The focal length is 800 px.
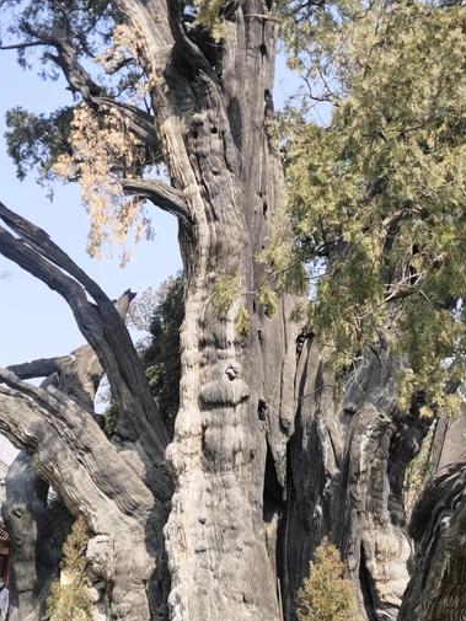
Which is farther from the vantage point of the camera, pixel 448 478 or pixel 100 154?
pixel 100 154

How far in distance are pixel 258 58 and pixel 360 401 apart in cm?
521

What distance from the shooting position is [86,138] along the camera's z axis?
1134cm

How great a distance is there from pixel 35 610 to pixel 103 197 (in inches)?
246

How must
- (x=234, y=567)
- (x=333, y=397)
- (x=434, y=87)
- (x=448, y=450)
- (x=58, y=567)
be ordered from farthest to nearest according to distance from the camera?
(x=448, y=450) → (x=58, y=567) → (x=333, y=397) → (x=234, y=567) → (x=434, y=87)

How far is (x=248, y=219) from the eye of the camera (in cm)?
1008

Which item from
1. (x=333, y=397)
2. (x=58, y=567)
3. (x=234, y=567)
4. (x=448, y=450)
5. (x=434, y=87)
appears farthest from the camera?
(x=448, y=450)

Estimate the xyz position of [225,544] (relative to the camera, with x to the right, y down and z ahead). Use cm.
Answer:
(-7, 238, 823)

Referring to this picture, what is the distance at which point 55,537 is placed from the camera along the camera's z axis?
12847mm

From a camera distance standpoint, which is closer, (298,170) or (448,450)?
(298,170)

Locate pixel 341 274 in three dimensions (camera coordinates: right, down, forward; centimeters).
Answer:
(83, -27, 607)

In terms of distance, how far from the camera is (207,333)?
364 inches

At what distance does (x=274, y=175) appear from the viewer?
10.9 m

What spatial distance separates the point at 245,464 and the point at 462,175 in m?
4.16

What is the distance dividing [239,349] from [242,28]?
5.22 meters

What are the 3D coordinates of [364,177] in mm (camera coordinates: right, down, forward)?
(1038, -1049, 6220)

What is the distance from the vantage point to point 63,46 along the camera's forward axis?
39.9 ft

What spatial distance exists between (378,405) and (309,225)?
387 centimetres

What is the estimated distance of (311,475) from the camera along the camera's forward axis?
9.64 m

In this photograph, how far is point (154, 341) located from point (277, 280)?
7024 mm

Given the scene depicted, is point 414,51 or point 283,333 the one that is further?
point 283,333

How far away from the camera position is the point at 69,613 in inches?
380

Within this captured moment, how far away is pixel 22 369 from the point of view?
1128 centimetres
